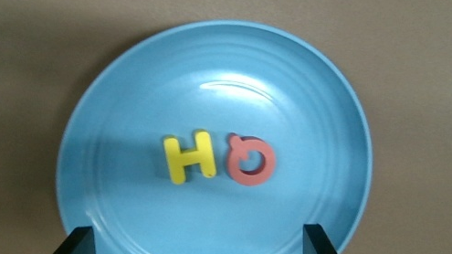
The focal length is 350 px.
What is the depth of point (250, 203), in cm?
24.6
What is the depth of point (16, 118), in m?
0.21
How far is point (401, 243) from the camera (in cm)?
28.0
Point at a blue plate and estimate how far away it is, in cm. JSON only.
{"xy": [111, 247], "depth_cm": 22.6}
